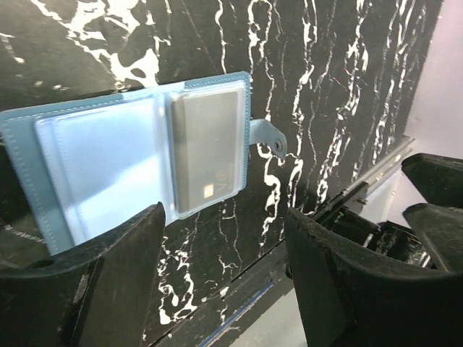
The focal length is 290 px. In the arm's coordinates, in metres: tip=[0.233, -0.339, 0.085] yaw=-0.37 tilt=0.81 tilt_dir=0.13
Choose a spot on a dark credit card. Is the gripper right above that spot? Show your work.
Dark credit card: at (207, 155)
Spot straight below the gripper: (163, 171)
Offset right in the picture: about 0.036 m
Offset up in the picture: about 0.001 m
Picture right, in the arm's axes = (cos(yaw), sin(yaw)) = (cos(-0.37), sin(-0.37)) = (0.932, -0.362)
Picture up, in the arm's axes = (-sin(yaw), cos(yaw)) = (0.362, 0.932)
Move = offset right * picture right + offset up * picture up = 0.036 * (0.932, -0.362) + 0.001 * (0.362, 0.932) = (0.034, -0.012) m
Target = tip + move = (0.233, -0.339) + (0.034, -0.012) = (0.267, -0.351) m
Length of the move = sqrt(0.034^2 + (-0.012)^2) = 0.036 m
Lined up (within 0.02 m)? 0.036 >= 0.02, so no
